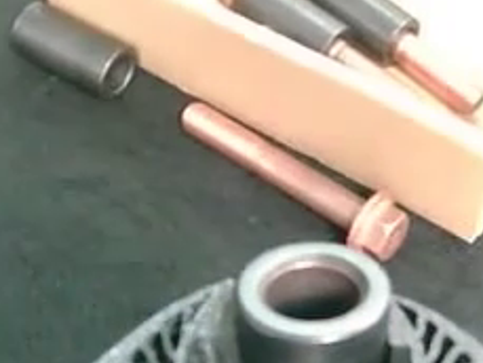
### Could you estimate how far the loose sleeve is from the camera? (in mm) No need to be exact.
283 millimetres

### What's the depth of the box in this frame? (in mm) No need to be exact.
267 millimetres

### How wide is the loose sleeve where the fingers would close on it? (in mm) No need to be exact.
17 millimetres

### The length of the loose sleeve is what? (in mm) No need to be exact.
38 millimetres

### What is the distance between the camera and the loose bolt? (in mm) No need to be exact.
270 millimetres

